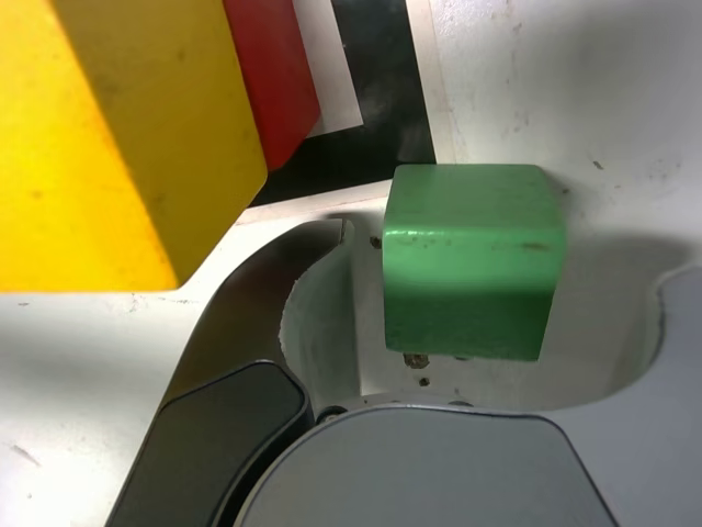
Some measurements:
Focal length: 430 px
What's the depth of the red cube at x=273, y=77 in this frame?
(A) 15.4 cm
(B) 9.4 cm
B

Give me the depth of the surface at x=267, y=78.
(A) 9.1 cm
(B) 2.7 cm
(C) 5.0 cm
A

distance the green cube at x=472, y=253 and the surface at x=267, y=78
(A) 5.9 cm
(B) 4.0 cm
A

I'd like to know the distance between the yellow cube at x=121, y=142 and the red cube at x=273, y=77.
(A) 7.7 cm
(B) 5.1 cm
B

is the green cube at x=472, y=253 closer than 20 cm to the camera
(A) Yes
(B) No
A

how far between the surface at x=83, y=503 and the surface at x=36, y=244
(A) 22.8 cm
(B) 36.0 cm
B

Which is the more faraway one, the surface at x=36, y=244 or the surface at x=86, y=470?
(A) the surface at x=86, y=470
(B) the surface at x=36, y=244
A

